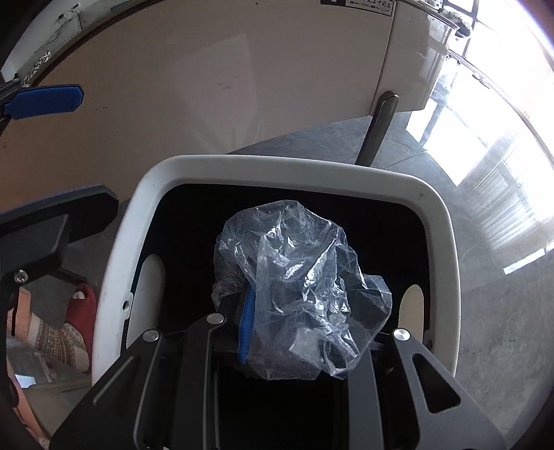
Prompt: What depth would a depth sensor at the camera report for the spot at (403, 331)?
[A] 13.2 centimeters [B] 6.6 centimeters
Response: B

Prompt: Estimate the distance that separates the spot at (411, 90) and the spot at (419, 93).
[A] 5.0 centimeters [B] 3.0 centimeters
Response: B

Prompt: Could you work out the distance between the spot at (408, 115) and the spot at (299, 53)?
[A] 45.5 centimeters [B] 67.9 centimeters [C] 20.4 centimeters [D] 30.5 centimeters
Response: B

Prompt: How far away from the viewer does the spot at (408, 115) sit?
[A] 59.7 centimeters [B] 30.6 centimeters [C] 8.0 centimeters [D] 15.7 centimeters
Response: A

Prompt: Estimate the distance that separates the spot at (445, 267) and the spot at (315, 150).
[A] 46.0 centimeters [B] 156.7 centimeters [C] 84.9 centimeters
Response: A

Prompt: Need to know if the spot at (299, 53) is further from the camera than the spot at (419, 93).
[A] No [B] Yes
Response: A

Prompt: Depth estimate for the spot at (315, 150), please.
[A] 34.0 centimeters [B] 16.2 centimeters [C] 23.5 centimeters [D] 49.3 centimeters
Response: D

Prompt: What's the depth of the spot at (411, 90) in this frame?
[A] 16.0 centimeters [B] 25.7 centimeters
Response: B

